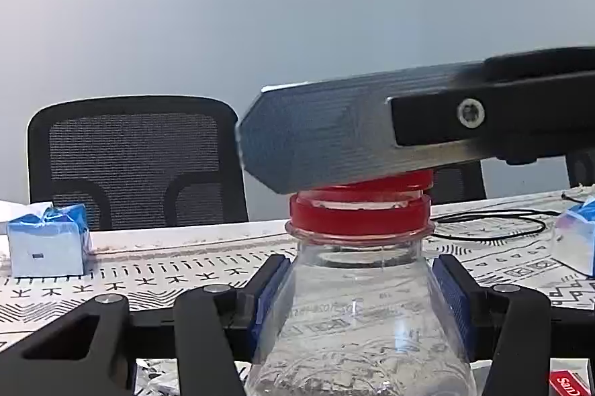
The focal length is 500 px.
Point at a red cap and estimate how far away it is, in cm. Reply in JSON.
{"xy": [394, 205], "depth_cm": 9.8}
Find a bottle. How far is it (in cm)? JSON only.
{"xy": [360, 325], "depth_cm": 9.2}
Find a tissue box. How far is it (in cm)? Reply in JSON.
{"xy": [51, 243], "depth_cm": 53.0}
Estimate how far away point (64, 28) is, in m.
1.401
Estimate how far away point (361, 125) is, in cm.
9.1
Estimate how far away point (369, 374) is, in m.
0.090
